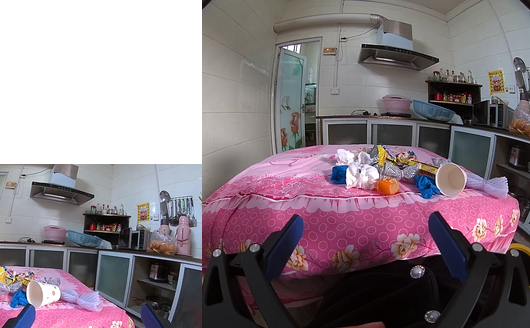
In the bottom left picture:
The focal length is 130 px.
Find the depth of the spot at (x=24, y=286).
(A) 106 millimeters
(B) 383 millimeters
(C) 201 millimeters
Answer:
(B)
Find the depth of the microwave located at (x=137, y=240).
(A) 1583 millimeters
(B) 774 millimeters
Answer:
(A)
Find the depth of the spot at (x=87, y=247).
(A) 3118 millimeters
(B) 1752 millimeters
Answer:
(B)
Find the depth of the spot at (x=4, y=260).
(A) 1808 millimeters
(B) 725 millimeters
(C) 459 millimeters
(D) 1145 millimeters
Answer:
(D)
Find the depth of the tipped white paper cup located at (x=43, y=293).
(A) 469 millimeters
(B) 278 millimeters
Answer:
(B)
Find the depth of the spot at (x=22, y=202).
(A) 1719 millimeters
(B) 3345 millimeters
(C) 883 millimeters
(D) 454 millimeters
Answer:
(A)
